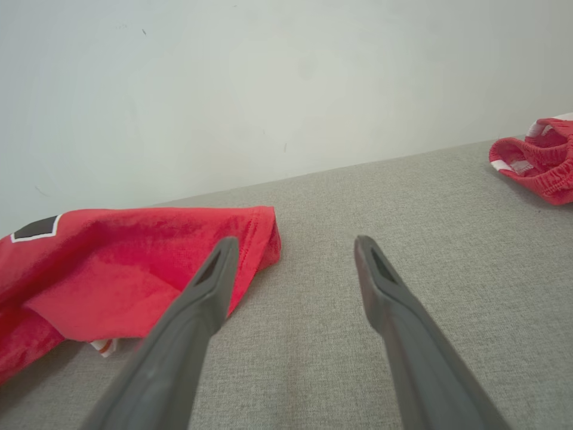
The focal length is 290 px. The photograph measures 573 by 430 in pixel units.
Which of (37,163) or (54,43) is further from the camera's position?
(37,163)

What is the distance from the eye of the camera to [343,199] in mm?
315

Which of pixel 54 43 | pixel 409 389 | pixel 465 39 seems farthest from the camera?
pixel 54 43

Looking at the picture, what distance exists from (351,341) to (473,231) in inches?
5.39

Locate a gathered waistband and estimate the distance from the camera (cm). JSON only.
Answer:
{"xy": [566, 152], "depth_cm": 21.5}

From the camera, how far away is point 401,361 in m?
0.062

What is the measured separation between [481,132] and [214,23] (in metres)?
0.493

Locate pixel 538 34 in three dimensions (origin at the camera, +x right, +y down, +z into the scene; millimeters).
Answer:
(397, -287, 438)

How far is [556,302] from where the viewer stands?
15.5 centimetres

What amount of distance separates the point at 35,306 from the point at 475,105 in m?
0.629

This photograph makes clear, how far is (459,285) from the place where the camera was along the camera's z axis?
0.595ft

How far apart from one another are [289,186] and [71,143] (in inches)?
19.19

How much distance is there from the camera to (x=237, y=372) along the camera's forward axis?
0.172 m

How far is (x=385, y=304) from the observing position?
0.251ft

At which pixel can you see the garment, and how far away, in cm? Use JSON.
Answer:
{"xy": [104, 263], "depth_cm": 20.1}

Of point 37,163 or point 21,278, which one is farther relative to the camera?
point 37,163

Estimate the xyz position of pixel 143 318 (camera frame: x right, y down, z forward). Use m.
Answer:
(-0.089, 0.064, 0.182)

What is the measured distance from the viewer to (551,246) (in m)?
0.189

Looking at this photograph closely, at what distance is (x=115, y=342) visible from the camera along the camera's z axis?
20.3 centimetres
